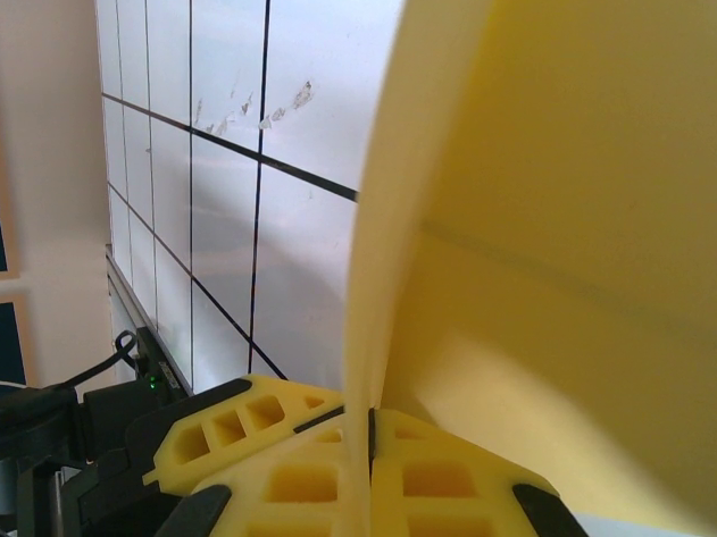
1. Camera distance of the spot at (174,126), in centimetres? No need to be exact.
It's about 31cm away.
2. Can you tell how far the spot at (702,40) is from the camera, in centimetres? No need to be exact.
The depth is 8cm.
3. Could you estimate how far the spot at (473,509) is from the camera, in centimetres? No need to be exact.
That's 6cm.
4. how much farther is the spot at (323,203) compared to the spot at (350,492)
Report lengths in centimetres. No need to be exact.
About 11cm.
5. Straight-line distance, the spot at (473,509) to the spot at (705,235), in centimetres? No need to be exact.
Straight line: 6cm.
